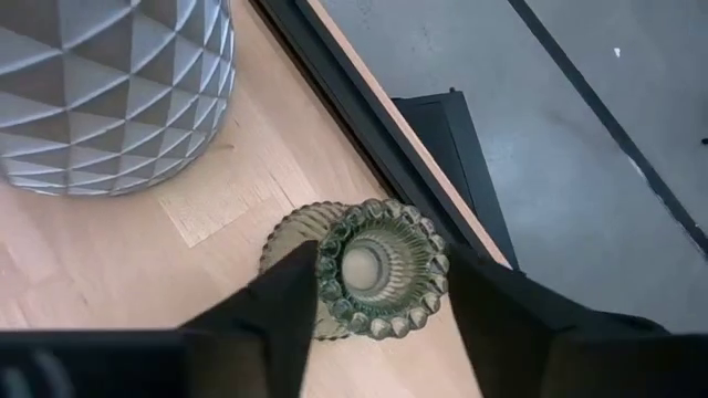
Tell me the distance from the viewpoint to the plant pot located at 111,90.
I'd estimate 0.095 metres.
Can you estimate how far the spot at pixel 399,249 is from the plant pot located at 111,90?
It comes to 0.092 metres.
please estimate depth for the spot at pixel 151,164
The camera is 0.144 metres from the spot at pixel 151,164.
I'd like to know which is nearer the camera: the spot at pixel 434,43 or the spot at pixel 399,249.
Pretty sure it's the spot at pixel 399,249.
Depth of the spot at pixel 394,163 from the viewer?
The camera is 0.189 metres from the spot at pixel 394,163.
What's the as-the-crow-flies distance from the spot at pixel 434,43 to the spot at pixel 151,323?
I'd say 1.341 metres.
